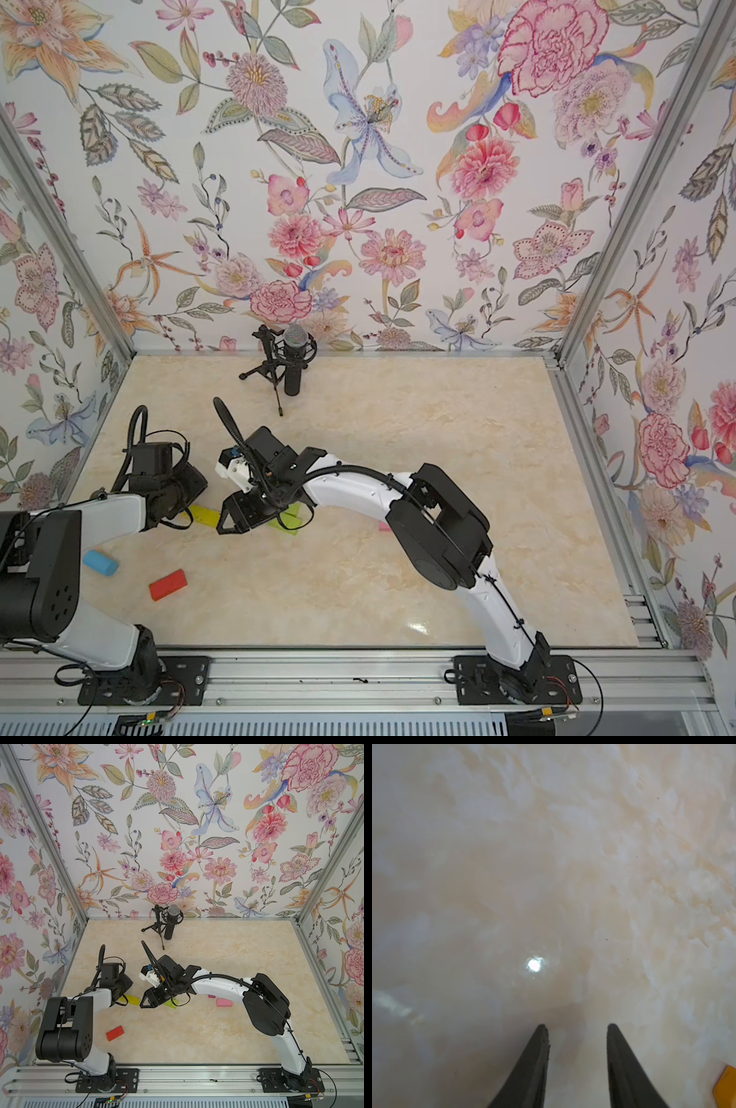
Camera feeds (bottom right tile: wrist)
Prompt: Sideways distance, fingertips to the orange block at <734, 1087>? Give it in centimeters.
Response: Maybe 11.9 centimeters right.

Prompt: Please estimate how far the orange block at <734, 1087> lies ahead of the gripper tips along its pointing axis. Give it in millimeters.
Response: Approx. 22 millimeters.

